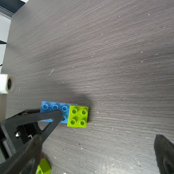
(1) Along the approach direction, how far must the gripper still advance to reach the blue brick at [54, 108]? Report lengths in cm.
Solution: About 9.3 cm
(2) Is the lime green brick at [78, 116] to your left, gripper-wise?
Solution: Yep
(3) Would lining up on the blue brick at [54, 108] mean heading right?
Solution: Nope
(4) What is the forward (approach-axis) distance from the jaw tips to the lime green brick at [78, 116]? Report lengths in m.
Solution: About 0.084 m
